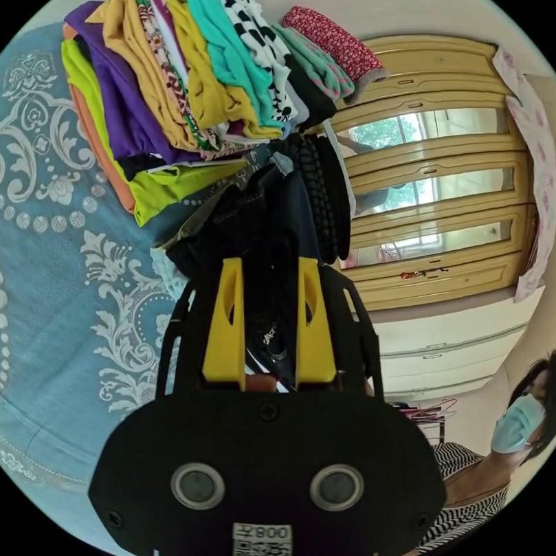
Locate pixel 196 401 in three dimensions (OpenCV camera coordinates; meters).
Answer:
(-0.025, 0.039, 0.050)

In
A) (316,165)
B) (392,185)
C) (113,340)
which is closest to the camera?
(113,340)

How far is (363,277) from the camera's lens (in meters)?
1.812

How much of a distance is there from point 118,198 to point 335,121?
4.253 ft

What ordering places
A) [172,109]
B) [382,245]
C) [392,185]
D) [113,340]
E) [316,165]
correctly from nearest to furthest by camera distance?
[172,109], [113,340], [316,165], [392,185], [382,245]

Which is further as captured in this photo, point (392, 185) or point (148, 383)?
point (392, 185)

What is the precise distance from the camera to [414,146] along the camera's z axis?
0.925 meters

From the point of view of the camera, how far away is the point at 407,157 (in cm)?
99.5

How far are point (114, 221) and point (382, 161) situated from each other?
1.481m

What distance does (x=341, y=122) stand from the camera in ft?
3.147

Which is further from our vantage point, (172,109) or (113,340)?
(113,340)

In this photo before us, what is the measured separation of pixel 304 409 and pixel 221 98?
277 mm

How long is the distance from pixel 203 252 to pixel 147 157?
0.562 ft

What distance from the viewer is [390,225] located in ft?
4.544

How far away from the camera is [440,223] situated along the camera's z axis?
1252 millimetres

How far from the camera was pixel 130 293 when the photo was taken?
0.968 ft

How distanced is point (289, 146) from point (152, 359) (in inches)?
33.38

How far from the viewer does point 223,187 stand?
499mm

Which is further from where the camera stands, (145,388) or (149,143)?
(145,388)

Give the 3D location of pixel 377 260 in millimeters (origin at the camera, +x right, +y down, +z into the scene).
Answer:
(955, -155, 1711)

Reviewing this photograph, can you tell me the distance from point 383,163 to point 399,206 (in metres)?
0.369

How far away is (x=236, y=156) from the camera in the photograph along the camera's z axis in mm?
475

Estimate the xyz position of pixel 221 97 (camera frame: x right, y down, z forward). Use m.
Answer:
(-0.063, -0.207, 0.155)
